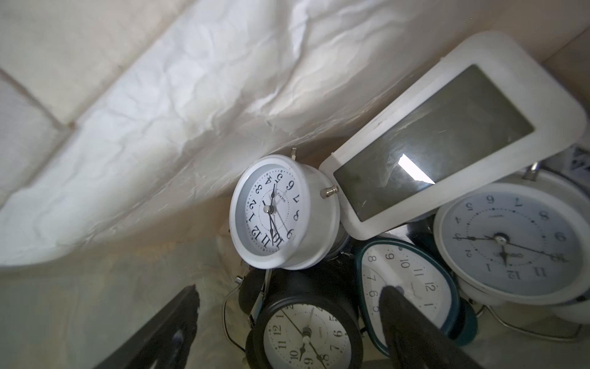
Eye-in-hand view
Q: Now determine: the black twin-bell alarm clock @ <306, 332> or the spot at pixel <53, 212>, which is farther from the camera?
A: black twin-bell alarm clock @ <306, 332>
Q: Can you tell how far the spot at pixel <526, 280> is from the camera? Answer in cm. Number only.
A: 13.0
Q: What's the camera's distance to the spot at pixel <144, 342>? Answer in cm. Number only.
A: 6.4
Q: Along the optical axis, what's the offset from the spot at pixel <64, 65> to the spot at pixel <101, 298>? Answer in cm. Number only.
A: 8.4
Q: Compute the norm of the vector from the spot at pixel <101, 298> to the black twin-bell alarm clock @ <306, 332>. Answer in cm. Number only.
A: 14.6
